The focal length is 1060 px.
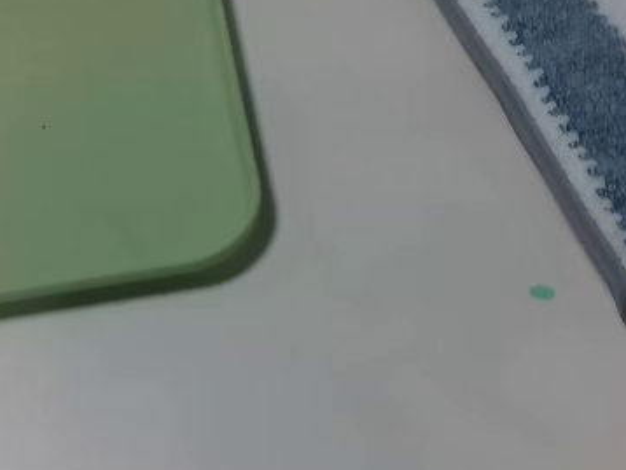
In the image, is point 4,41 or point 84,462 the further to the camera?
point 4,41

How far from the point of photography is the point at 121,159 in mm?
421

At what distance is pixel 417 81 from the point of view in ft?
1.455

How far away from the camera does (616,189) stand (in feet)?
1.307

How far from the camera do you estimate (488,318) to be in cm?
38.6

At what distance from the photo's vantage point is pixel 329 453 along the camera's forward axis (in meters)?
0.358

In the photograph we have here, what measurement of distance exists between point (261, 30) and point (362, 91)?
0.179 ft

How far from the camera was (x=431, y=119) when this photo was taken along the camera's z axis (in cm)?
43.3

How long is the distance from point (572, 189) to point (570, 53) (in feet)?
0.204

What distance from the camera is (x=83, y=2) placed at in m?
0.466

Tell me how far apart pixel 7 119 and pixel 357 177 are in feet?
0.479

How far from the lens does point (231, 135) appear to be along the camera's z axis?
1.402 ft

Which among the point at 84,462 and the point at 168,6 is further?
the point at 168,6

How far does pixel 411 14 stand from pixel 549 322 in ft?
0.502

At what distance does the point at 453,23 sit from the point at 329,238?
115 mm

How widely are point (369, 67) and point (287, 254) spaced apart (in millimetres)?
97

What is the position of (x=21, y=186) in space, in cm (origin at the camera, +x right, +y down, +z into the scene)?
(-11.5, -1.9, 41.4)

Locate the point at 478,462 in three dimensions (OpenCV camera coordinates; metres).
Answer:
(0.055, 0.076, 0.359)

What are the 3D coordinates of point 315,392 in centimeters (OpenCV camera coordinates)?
(0.1, 5.5, 37.0)

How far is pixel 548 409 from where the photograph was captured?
0.369 meters
